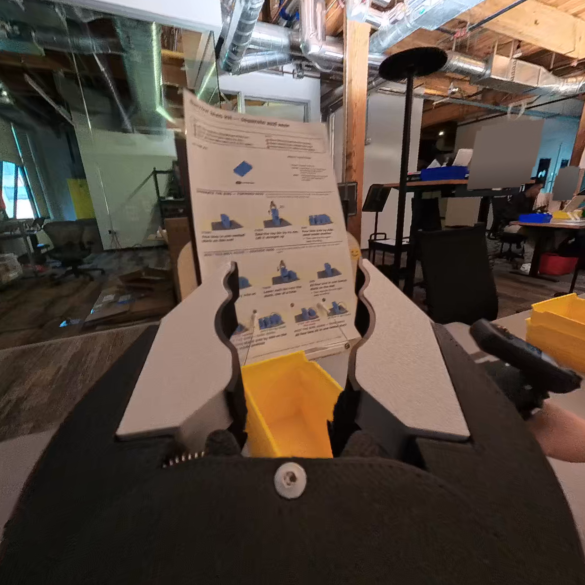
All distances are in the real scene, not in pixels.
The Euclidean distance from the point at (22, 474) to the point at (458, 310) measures 127.2 cm.
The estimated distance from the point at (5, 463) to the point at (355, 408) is 65.3 cm.
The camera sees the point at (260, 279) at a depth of 47.7 cm.
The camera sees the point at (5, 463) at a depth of 46.1 cm.
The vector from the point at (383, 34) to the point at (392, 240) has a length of 214.6 cm.
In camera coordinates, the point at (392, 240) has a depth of 269.5 cm.
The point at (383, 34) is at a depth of 277.0 cm.
